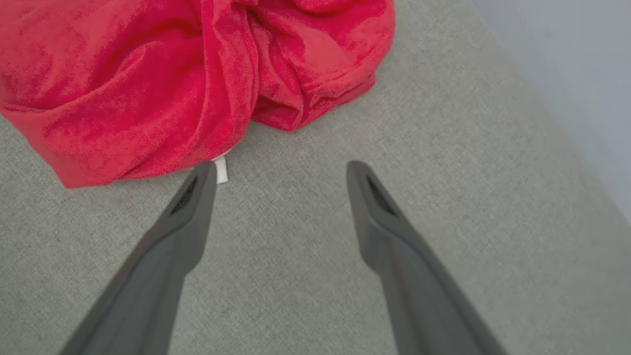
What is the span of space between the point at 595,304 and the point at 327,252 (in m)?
0.261

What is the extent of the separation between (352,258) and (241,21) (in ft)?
0.585

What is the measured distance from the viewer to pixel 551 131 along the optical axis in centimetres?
31.5

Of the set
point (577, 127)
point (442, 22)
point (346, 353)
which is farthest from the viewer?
point (577, 127)

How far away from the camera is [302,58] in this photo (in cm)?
20.7

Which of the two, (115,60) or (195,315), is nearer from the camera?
(115,60)

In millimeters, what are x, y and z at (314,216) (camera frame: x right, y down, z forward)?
(-1, 28, 242)

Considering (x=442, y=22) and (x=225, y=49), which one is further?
(x=442, y=22)

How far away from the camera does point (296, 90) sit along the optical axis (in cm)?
20.8

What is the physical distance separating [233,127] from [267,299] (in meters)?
0.128

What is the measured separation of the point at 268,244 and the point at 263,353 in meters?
0.077

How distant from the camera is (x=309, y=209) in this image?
0.791 feet

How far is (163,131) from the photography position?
0.576 ft

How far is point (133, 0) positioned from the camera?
17.0 centimetres

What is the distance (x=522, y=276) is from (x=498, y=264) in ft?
0.086

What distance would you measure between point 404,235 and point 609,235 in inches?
14.22

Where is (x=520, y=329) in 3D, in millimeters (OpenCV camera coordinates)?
(167, 124, 293)

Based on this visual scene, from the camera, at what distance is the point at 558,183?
1.028 feet

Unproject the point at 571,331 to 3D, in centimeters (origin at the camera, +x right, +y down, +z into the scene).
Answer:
(22.1, 13.3, 31.1)

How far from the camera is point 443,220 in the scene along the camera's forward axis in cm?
27.2

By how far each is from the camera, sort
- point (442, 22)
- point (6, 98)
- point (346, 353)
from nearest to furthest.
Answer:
point (6, 98), point (346, 353), point (442, 22)

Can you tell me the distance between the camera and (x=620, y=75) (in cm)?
39.8

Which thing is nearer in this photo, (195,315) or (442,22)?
(195,315)
